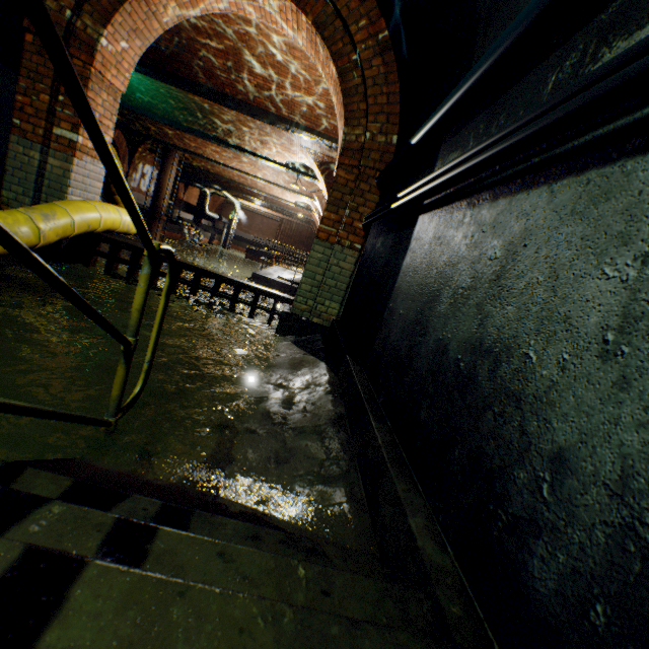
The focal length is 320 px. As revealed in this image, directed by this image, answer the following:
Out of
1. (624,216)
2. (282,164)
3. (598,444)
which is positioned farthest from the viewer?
(282,164)

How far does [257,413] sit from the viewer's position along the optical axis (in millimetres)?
2352

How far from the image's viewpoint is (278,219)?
4250cm

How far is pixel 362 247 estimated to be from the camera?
446cm

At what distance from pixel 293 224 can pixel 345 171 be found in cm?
3511

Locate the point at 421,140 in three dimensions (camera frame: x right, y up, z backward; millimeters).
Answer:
(768, 1460, -2574)

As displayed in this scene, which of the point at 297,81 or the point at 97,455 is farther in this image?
the point at 297,81

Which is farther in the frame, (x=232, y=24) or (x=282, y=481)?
(x=232, y=24)

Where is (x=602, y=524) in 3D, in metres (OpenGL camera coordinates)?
(0.53, -0.38, -0.62)

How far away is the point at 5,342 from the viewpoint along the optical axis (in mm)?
2547

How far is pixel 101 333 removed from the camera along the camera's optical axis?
3283 millimetres

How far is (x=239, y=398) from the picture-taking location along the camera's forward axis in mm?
2576

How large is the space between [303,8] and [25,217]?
3945 millimetres

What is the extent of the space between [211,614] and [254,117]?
10.7m

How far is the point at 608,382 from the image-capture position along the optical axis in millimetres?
690

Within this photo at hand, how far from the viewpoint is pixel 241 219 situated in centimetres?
4694

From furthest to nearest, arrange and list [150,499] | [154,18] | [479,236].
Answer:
[154,18] → [479,236] → [150,499]

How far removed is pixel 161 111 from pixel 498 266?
50.8 ft

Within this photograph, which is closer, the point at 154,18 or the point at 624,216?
the point at 624,216

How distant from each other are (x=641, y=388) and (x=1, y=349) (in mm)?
3540

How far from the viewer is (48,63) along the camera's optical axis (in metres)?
3.77

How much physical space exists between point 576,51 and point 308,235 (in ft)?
126

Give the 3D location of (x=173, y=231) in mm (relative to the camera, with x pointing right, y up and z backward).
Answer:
(-12740, 7850, -27453)
